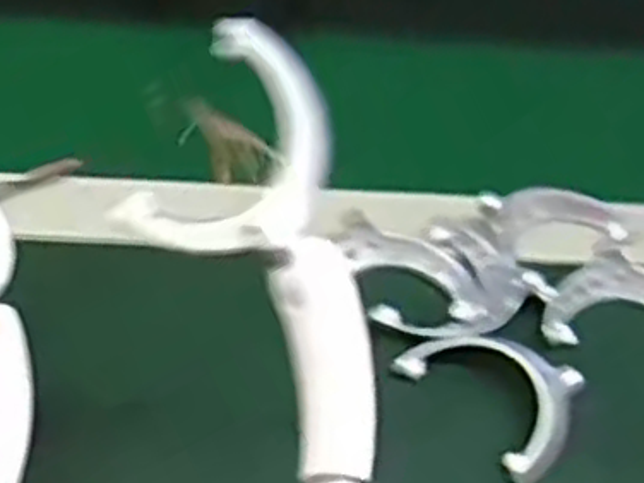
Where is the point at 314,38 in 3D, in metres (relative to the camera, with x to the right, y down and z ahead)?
(-0.006, -0.131, 0.716)

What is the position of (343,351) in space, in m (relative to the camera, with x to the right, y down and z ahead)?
(0.006, 0.034, 0.330)

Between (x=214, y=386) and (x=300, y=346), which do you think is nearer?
(x=300, y=346)

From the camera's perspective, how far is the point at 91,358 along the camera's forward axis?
0.432 metres

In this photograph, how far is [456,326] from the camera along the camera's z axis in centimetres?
48.1

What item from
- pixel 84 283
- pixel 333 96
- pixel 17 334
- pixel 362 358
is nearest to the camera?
pixel 362 358

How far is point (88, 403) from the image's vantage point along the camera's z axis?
42.7 centimetres

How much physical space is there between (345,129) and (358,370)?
0.431 meters

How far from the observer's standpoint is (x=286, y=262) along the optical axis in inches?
13.15

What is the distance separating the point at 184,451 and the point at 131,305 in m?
0.064

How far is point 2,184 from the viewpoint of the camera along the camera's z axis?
1.635 feet

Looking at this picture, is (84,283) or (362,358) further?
(84,283)

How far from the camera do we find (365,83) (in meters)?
0.733

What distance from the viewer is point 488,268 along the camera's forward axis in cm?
50.0

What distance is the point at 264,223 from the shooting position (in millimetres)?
338

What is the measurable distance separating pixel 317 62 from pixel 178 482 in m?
0.377

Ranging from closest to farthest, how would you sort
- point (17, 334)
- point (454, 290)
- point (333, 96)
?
point (17, 334) < point (454, 290) < point (333, 96)

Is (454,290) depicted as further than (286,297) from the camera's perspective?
Yes

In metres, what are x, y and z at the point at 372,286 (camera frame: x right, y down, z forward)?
(0.023, 0.021, 0.495)

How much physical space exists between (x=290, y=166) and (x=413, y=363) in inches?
5.82

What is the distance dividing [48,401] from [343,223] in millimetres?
159

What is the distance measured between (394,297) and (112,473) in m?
0.153

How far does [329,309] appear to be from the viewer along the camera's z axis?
0.331 m
